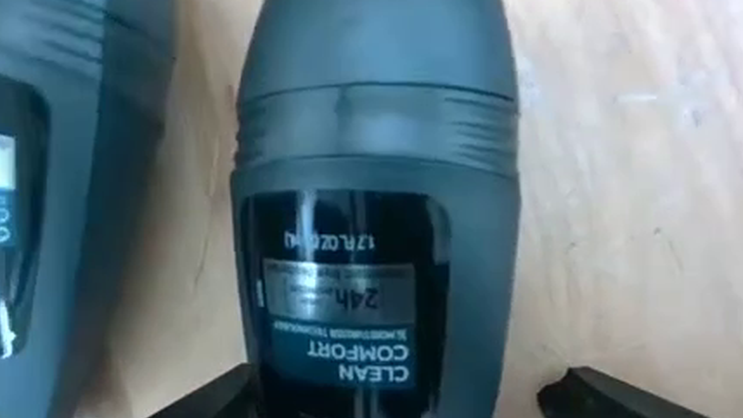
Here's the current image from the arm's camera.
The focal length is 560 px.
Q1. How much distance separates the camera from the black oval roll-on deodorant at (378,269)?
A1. 7.9 cm

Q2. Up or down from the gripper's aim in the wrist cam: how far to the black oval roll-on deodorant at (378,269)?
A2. up by 3.1 cm

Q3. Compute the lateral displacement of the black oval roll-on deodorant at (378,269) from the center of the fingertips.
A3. left by 0.7 cm

